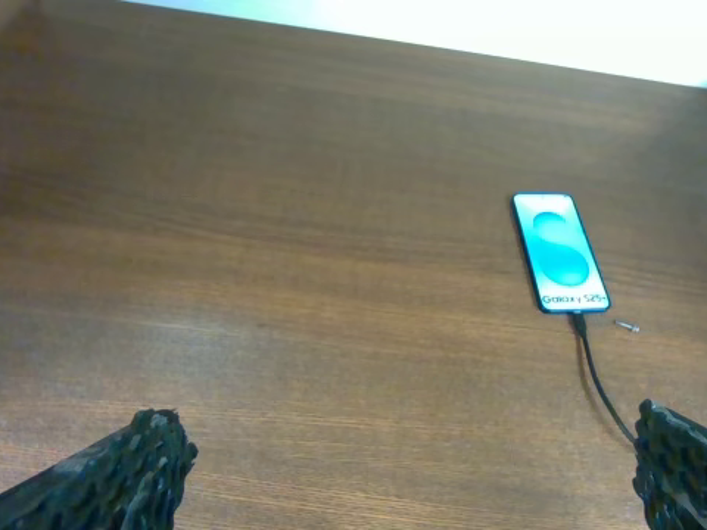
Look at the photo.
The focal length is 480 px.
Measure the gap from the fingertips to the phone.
17.5 inches
